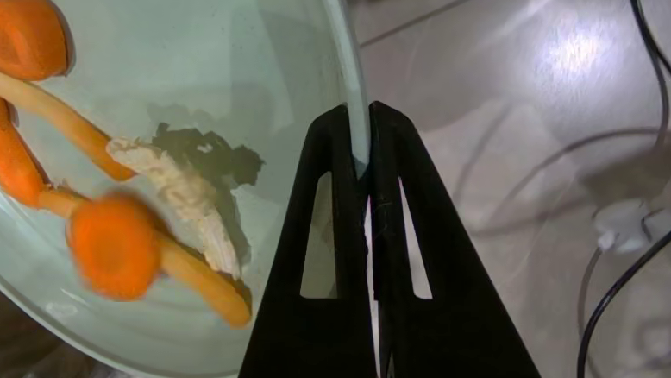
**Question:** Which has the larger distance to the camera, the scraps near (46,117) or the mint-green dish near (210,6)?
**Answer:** the scraps

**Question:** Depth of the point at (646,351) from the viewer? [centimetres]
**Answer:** around 51.4 cm

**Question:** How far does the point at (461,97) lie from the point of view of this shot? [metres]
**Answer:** around 0.502 m

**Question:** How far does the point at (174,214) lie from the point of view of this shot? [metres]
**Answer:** around 0.172 m

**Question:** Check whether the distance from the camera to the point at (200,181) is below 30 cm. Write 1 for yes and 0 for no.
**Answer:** 1

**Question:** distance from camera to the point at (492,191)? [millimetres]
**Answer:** around 509 mm

